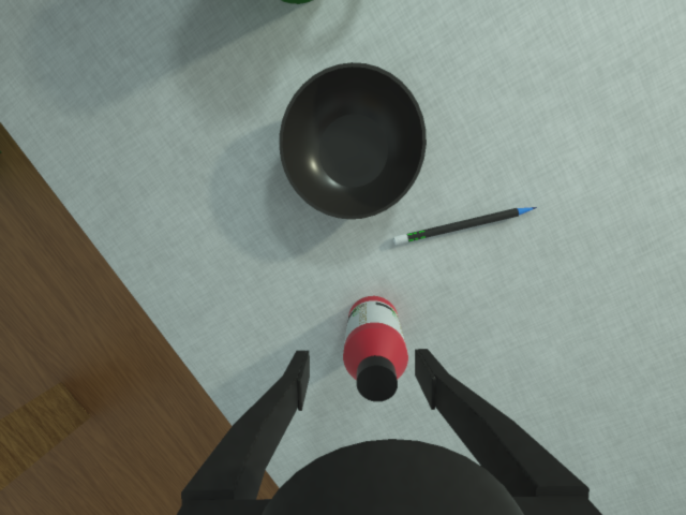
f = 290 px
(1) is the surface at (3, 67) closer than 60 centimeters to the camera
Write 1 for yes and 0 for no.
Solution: 1
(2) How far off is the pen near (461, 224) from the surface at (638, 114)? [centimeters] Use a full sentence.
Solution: The straight-line distance between the surface at (638, 114) and the pen near (461, 224) is 17.6 centimeters.
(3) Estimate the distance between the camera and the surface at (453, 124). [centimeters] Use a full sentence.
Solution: Looking through the camera, the surface at (453, 124) is about 26.7 centimeters away.
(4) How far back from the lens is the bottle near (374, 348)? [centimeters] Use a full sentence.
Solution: The camera is separated from the bottle near (374, 348) by 22.2 centimeters.
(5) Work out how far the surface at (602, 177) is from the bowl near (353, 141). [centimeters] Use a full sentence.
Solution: Between the surface at (602, 177) and the bowl near (353, 141), the distance is 23.4 centimeters.
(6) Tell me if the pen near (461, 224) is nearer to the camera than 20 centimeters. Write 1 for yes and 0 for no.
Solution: 0
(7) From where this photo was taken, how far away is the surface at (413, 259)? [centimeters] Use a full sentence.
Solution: The estimated depth of the surface at (413, 259) from the camera is 29.7 centimeters.
